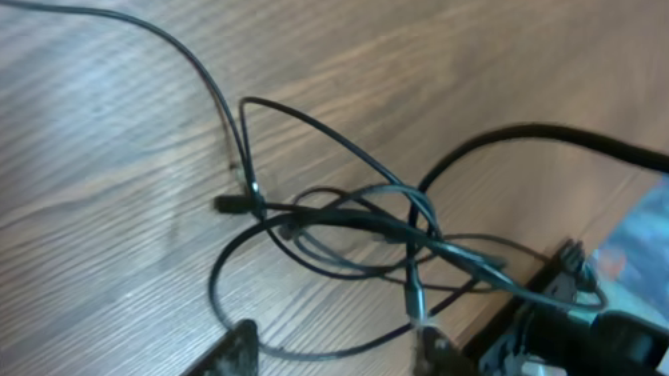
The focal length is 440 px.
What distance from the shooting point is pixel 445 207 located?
1.520 feet

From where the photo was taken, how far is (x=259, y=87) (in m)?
0.334

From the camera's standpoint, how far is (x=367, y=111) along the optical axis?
15.45 inches

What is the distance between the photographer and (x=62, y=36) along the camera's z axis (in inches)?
10.36

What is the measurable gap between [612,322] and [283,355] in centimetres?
34.0

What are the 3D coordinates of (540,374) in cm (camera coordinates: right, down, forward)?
(24.7, 22.3, 50.9)

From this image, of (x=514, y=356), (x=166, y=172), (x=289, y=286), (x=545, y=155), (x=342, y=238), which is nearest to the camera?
(x=166, y=172)

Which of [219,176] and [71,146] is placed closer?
[71,146]

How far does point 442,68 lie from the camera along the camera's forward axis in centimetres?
43.7

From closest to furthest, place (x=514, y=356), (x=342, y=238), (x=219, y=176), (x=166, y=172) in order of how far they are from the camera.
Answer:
(x=166, y=172) < (x=219, y=176) < (x=342, y=238) < (x=514, y=356)

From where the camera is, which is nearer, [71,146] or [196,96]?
[71,146]

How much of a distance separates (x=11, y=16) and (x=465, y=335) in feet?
1.666

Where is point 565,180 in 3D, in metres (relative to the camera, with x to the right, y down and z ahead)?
(0.319, -0.010, 0.589)

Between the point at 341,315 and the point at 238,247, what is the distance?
12.7 cm

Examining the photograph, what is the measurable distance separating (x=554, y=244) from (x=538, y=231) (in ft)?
0.163

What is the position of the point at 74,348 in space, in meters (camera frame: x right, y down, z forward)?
(-0.172, 0.107, 0.287)

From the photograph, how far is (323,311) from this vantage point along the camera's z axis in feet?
1.293

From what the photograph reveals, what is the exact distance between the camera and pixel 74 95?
270 mm

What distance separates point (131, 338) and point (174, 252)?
0.216 feet

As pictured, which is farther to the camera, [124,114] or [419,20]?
[419,20]

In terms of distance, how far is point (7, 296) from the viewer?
26.4 cm

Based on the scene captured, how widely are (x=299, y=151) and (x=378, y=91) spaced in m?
0.097

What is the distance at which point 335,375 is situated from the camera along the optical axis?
0.411m
